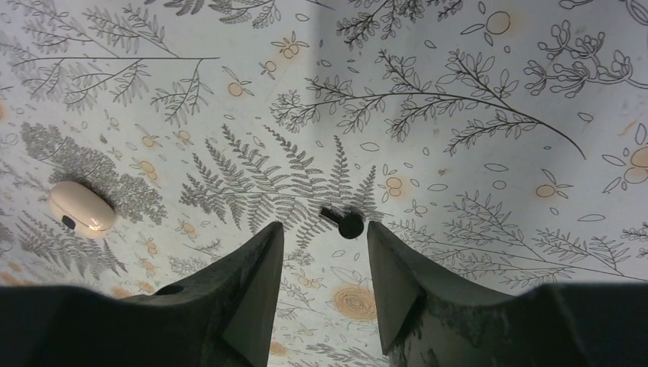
[request] Which sits further from the lens, point (x=355, y=69) or point (x=512, y=251)?
[reply] Point (x=512, y=251) is the farther one.
[request] depth of point (x=166, y=312)
[reply] It's 4.3 centimetres away.
[request] Determine whether point (x=250, y=290) is located at a distance greater than 3 centimetres from the camera. (Y/N)
[reply] Y
[request] i need the depth for point (x=282, y=115)
[reply] Looks like 19.0 centimetres.
